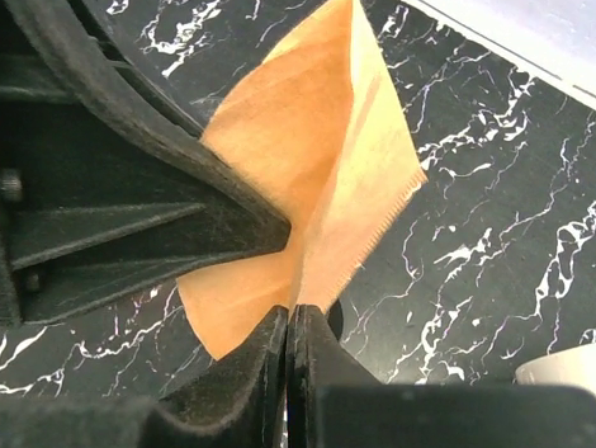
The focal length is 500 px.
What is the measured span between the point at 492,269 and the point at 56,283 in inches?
15.89

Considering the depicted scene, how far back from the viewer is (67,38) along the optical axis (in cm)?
8.6

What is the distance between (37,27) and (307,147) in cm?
6.9

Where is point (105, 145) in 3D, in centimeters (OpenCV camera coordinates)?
(-4.2, -1.7, 11.1)

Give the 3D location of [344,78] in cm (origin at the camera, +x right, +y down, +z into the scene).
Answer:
(1.1, -3.5, 12.1)

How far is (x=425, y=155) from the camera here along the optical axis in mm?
500

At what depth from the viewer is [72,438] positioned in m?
0.030

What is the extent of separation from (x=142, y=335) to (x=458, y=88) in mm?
401

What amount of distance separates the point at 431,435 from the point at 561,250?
48.3 cm

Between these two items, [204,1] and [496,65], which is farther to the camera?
[204,1]

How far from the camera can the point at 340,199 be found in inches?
5.43

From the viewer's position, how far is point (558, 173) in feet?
1.576

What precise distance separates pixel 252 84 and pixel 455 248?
38.0cm

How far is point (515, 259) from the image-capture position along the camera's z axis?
45.3 centimetres

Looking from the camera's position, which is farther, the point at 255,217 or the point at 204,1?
the point at 204,1

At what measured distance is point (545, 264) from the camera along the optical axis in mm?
449

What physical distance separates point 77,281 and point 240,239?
0.045 m

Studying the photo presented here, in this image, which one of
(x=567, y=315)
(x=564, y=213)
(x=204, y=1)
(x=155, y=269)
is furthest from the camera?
(x=204, y=1)

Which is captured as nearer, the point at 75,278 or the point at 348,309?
the point at 75,278

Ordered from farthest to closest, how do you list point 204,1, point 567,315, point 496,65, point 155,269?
1. point 204,1
2. point 496,65
3. point 567,315
4. point 155,269

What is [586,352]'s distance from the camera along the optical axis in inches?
9.61

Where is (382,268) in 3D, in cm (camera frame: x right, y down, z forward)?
(7.9, 4.2, 46.1)

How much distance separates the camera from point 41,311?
123mm
